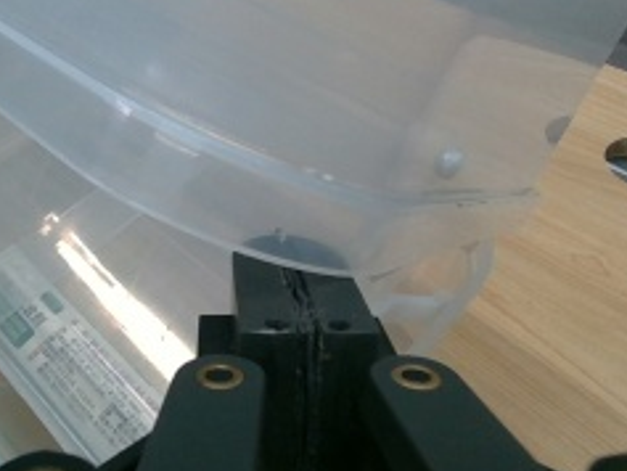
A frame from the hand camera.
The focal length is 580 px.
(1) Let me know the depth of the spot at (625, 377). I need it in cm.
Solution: 30.6 cm
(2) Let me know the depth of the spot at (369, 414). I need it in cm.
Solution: 7.4 cm
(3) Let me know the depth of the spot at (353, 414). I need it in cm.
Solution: 8.4 cm
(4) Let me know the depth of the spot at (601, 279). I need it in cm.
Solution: 34.3 cm
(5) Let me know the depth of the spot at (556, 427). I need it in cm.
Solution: 28.7 cm
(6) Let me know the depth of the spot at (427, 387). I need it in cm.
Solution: 7.3 cm
